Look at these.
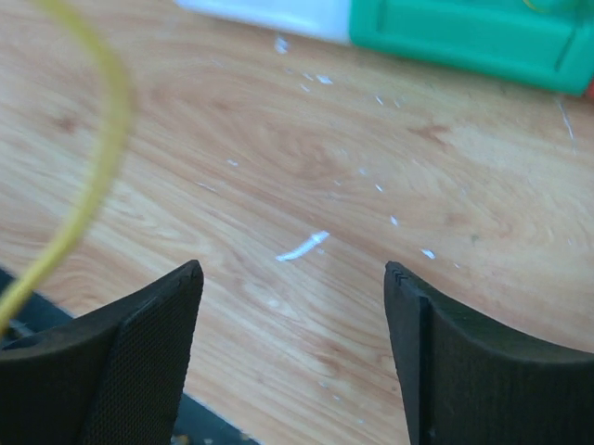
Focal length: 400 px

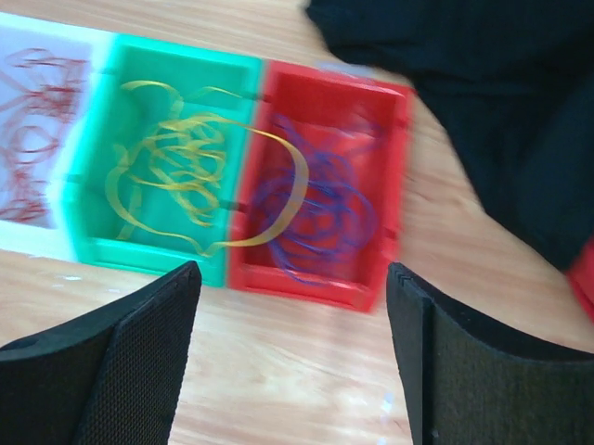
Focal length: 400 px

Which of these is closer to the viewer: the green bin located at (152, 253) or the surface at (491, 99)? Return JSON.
{"result": "green bin located at (152, 253)"}
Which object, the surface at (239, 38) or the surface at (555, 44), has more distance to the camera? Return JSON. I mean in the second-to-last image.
{"result": "surface at (239, 38)"}
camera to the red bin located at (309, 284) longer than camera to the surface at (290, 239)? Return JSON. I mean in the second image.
{"result": false}
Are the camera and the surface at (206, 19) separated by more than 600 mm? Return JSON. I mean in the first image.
{"result": false}
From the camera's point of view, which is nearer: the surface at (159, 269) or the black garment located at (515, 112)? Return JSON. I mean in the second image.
{"result": "surface at (159, 269)"}
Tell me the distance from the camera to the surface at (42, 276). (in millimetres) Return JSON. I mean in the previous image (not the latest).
{"result_mm": 287}
